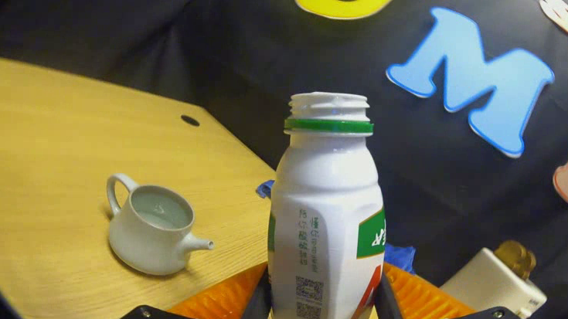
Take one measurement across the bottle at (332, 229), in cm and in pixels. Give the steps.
Real size ~ 4.9 cm
Edges: (268, 229), (385, 229)
Apparent size = 385 - 268 = 117 px
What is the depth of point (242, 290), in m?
0.101
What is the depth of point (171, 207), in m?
0.182
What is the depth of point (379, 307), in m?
0.101
